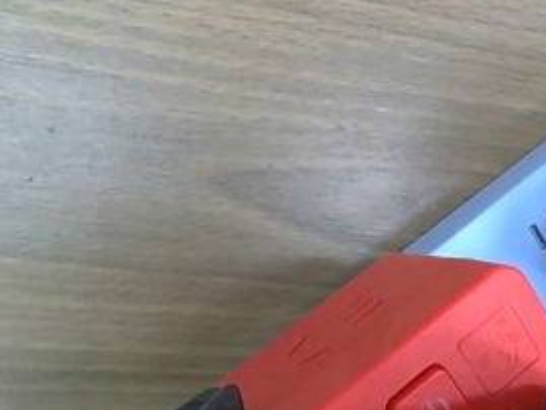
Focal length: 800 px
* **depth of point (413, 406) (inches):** 5.2
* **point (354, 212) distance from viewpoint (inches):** 8.7
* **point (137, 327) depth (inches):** 8.3
